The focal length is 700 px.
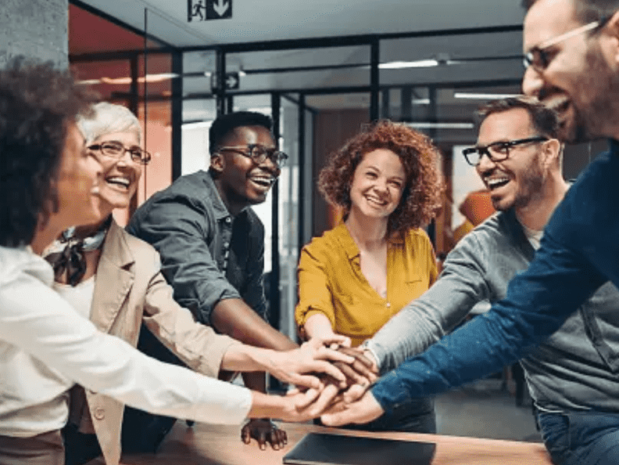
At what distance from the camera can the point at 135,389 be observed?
1.45 m

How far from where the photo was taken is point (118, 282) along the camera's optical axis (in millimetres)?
1902

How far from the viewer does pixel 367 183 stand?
260 cm

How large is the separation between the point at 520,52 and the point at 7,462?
12.3 feet

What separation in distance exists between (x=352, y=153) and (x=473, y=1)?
6.12 feet

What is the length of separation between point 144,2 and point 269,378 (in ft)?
6.34

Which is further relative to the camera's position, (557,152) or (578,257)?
(557,152)

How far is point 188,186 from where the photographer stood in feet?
7.91

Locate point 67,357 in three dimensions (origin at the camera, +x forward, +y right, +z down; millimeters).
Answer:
(1359, -469, 242)

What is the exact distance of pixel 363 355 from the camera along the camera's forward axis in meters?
2.10

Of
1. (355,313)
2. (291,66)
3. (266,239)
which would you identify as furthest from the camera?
(291,66)

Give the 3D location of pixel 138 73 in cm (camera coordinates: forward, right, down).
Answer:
(344, -84, -78)

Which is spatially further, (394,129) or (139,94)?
(139,94)

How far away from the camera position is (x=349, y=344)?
2171 mm

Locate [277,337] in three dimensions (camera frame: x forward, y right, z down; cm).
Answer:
(218, -10, 33)

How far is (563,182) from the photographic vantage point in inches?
85.7

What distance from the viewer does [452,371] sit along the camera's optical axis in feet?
5.90

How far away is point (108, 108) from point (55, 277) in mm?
533

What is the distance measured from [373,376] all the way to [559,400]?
52cm

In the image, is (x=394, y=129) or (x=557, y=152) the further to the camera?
(x=394, y=129)

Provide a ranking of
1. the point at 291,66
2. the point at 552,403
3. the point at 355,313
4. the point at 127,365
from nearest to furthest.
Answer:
the point at 127,365 < the point at 552,403 < the point at 355,313 < the point at 291,66

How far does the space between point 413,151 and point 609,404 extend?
3.78 feet

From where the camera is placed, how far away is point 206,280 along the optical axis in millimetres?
2162
